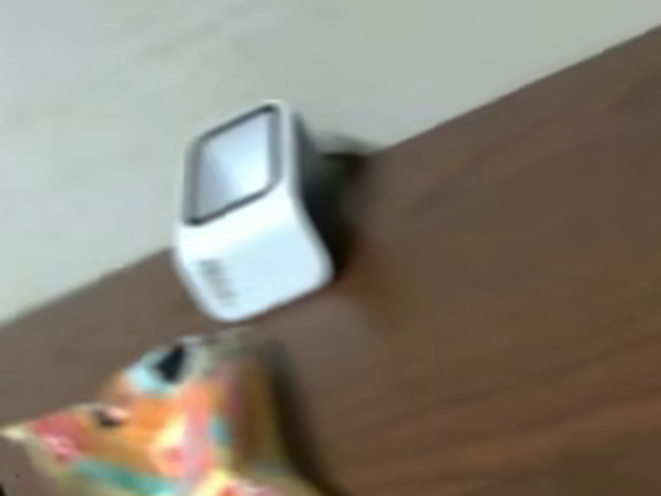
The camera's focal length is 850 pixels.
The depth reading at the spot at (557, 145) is 50cm.
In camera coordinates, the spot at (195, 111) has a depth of 65cm.
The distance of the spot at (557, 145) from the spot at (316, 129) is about 20cm.
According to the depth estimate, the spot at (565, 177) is 46cm from the camera.
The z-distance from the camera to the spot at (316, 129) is 64cm.
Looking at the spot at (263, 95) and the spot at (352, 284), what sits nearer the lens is the spot at (352, 284).
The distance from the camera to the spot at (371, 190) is 59cm.
